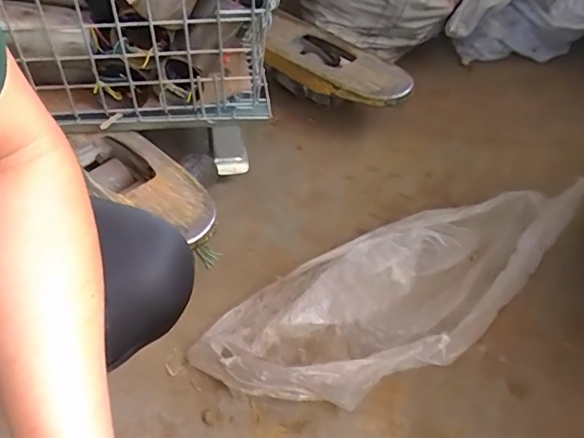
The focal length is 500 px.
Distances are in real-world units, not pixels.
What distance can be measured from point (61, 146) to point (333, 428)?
0.48 meters

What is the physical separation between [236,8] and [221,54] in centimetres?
8.3

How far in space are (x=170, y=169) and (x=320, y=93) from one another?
41.2 centimetres

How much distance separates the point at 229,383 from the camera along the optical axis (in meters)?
0.65

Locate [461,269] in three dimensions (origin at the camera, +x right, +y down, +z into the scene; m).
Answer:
(0.263, 0.079, 0.786)

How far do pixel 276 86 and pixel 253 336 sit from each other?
65.5 cm

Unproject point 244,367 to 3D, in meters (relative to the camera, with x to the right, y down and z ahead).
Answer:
(-0.062, 0.192, 0.640)

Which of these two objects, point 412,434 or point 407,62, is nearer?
point 412,434

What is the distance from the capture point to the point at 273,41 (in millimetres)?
1098

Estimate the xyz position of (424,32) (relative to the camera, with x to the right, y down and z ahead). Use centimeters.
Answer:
(30.3, -42.8, 115.7)

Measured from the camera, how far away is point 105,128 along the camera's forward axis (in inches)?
32.98

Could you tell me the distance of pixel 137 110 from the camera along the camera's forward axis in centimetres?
82.6

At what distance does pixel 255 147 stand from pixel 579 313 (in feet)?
2.05

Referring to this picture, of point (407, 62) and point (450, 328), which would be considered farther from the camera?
point (407, 62)

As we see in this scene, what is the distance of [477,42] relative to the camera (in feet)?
3.84

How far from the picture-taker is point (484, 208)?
839 mm

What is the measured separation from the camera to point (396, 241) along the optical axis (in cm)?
79.3

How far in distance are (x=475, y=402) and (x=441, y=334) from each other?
95 mm

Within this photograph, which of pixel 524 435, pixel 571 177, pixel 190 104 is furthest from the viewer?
pixel 571 177

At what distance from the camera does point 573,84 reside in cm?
109.2

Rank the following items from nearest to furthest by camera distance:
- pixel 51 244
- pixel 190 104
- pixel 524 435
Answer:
pixel 51 244, pixel 524 435, pixel 190 104

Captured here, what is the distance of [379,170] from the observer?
3.197 ft
